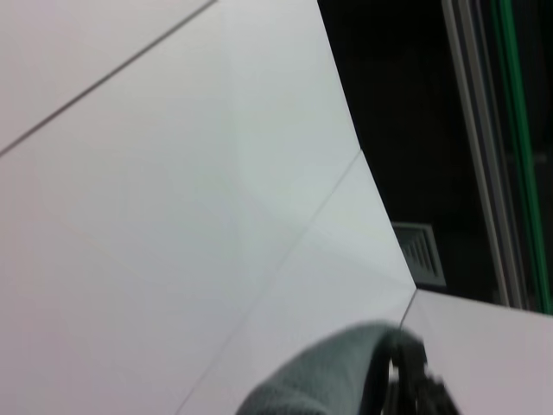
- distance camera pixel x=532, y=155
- The distance from the camera to pixel x=532, y=155 is 2164 mm.
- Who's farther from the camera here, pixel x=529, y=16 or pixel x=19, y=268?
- Measured from the camera, the farther of pixel x=529, y=16 and pixel x=19, y=268 is pixel x=529, y=16.
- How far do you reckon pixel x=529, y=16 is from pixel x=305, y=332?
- The 3D distance between pixel x=529, y=16 and pixel x=305, y=332 comes to 1564 mm.
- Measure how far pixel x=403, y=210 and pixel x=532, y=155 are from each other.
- Measured point to point, pixel x=403, y=210 and pixel x=532, y=155 are 722 mm apart.
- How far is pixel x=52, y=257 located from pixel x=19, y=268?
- Pixel x=19, y=268 lies at a distance from pixel x=52, y=257 of about 34 mm.
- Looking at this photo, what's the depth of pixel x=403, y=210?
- Along the camera's viewing axis, pixel x=403, y=210 is 2734 mm out.
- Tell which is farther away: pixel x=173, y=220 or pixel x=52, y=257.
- Between pixel x=173, y=220 and pixel x=52, y=257, the one lying at greater depth is pixel x=173, y=220.
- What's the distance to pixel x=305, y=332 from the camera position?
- By my estimate, pixel x=305, y=332 is 897 mm from the camera.
